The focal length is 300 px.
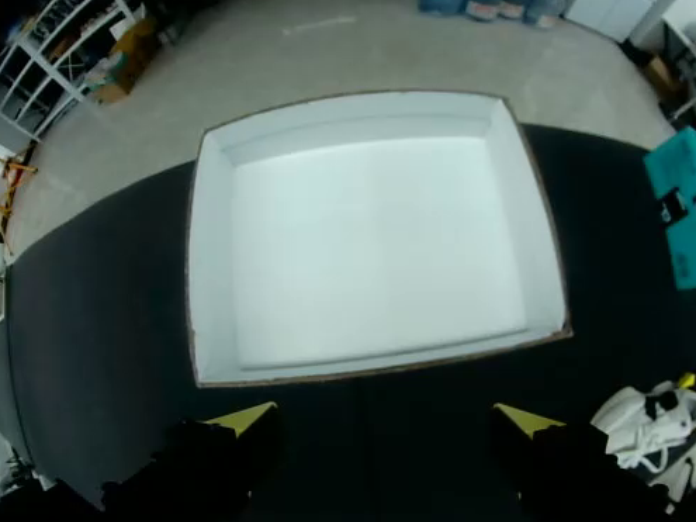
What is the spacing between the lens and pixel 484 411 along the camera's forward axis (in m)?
0.31

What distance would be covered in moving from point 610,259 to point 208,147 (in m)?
0.59

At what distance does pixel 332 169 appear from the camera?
39.3 cm

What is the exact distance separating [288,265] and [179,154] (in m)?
0.39

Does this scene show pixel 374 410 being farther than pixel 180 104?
No

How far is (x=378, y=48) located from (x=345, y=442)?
704mm

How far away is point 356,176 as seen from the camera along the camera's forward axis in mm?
387

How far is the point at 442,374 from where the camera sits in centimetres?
32.3

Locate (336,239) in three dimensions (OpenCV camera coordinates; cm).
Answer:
(-1.4, -2.6, 37.2)

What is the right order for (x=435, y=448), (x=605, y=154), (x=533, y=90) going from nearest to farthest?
(x=435, y=448)
(x=605, y=154)
(x=533, y=90)

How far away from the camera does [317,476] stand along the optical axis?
1.016 ft

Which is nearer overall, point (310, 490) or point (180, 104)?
point (310, 490)

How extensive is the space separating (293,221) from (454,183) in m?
0.22

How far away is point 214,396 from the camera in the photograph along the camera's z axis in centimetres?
34.5

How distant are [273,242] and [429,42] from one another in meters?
0.54

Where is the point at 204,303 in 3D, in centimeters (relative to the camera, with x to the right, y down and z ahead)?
(-15.5, 4.1, 29.1)

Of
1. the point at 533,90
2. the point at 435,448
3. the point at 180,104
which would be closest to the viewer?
the point at 435,448

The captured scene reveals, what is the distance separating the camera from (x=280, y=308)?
361 mm

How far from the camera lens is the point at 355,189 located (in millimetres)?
384

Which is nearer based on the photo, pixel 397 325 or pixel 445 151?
pixel 397 325

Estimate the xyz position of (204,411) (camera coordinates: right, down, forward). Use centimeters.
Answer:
(-20.8, 19.9, 34.1)

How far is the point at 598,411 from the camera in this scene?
10.47 inches

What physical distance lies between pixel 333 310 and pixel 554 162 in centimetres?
40.5
